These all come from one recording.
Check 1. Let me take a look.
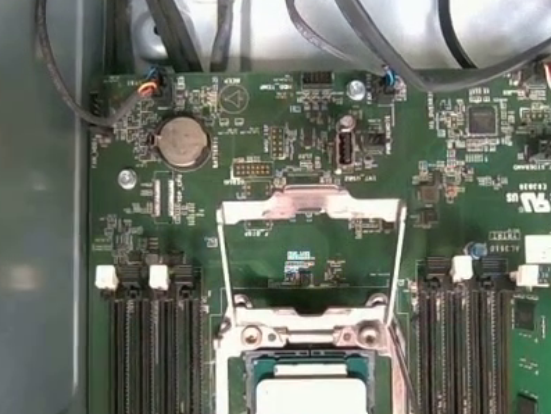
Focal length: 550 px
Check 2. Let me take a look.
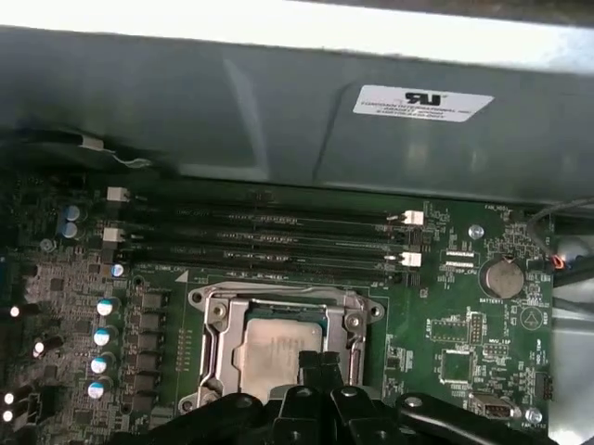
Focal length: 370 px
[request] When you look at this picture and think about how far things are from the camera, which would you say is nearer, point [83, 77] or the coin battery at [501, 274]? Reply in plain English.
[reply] Point [83, 77] is closest.
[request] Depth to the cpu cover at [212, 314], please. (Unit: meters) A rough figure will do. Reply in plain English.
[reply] Roughly 0.19 m.
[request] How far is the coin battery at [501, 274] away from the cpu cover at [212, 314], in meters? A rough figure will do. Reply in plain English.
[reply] That's roughly 0.15 m.
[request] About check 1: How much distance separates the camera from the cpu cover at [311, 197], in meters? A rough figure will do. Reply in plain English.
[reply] Estimated at 0.22 m.
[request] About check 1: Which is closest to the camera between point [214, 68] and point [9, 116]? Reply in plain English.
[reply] Point [9, 116] is closer.
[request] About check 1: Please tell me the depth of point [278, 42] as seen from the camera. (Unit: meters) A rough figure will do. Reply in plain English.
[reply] Maybe 0.25 m.
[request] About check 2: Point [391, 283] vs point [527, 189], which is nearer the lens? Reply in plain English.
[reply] Point [527, 189], by the look of it.
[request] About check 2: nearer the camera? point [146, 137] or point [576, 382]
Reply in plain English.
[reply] Going with point [146, 137].
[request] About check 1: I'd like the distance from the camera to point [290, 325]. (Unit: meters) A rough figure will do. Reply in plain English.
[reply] It's 0.21 m away.
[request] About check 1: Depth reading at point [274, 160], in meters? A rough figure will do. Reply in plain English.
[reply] Close to 0.23 m.
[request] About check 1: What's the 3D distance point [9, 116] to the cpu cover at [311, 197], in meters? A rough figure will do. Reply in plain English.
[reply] The distance is about 0.11 m.
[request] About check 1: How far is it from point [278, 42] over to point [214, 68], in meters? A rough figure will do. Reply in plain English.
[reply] Roughly 0.03 m in a straight line.
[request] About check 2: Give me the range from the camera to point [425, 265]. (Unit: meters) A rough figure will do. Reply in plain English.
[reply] About 0.20 m from the camera.
